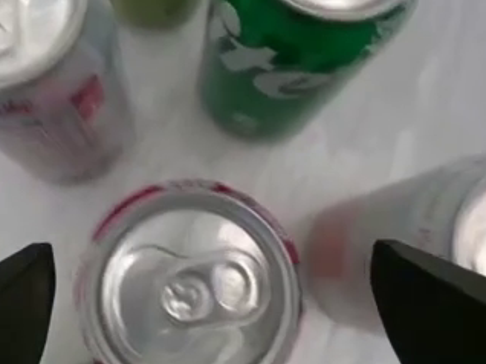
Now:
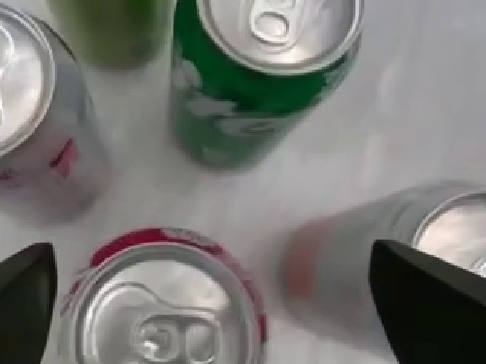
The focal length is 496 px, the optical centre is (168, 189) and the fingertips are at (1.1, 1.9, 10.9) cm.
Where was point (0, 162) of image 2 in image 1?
[19, 92]
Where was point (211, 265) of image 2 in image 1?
[247, 216]
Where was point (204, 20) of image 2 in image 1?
out of view
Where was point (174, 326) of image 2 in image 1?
[205, 282]
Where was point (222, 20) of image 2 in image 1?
out of view
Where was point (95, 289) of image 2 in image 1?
[120, 241]
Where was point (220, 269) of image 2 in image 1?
[257, 221]
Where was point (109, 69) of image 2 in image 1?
[140, 28]
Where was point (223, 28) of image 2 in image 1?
out of view
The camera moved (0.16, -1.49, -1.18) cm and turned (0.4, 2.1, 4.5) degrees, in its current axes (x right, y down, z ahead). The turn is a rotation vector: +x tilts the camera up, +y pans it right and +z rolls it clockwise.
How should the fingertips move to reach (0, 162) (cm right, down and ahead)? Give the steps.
Same point in image 1: (19, 92)
Lens distortion: small
Corrected for the turn = (19, 92) rotated by (-0.4, -2.1, -4.5) degrees = (-8, 107)
Parallax in y = 107 - 162 = -55 px
Pixels from centre = 107 - 189 = -82 px
Depth = (focal length · move down - pixels from centre · move ahead) / parallax = (496 · (-1.49) - (-82) · (-1.18)) / (-55) = (-739.04 - 96.76) / (-55) = -835.8 / (-55) = 15.2 cm
Right of the camera = (x - centre x) · depth / focal length = (0 - 168) · 15.2 / 496 = -5.1 cm
Down from the camera = (y - centre y) · depth / focal length = (162 - 189) · 15.2 / 496 = -0.8 cm
Offset = (right, down, depth) - fingertips = (-5.1, -0.8, 15.2) - (1.1, 1.9, 10.9) = (-6.2, -2.7, 4.3) cm
Between the fingers? no
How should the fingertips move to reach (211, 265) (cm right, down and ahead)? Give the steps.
Same point in image 1: (247, 216)
Lens distortion: small
Corrected for the turn = (247, 216) rotated by (-0.4, -2.1, -4.5) degrees = (230, 214)
Parallax in y = 214 - 265 = -51 px
Pixels from centre = 214 - 189 = 25 px
Depth = (focal length · move down - pixels from centre · move ahead) / parallax = (496 · (-1.49) - 25 · (-1.18)) / (-51) = (-739.04 - (-29.5)) / (-51) = -709.54 / (-51) = 13.9 cm
Right of the camera = (x - centre x) · depth / focal length = (211 - 168) · 13.9 / 496 = 1.2 cm
Down from the camera = (y - centre y) · depth / focal length = (265 - 189) · 13.9 / 496 = 2.1 cm
Offset = (right, down, depth) - fingertips = (1.2, 2.1, 13.9) - (1.1, 1.9, 10.9) = (0.1, 0.2, 3.0) cm
Between the fingers? no
